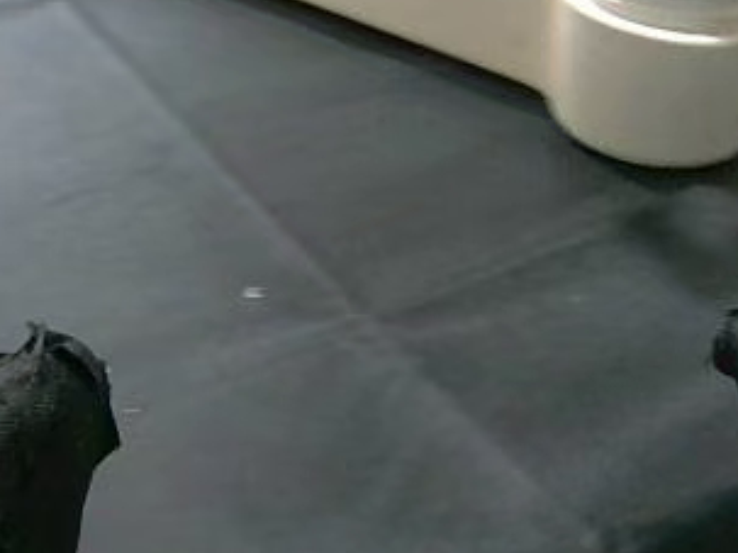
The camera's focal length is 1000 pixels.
Operator: I'd like the distance from the camera to the spot at 183,493. (Unit: inches)
Robot: Roughly 6.2 in.
Operator: The spot at 183,493 from the spot at 671,35, distance? (Unit: inches)
Robot: Straight line: 6.0 in.
Operator: Do you think the spot at 607,542 or the spot at 671,35 is closer to the camera?
Robot: The spot at 607,542 is closer to the camera.
Operator: From the camera, how far is the spot at 442,76? (Unit: inches)
Robot: Approximately 11.0 in.
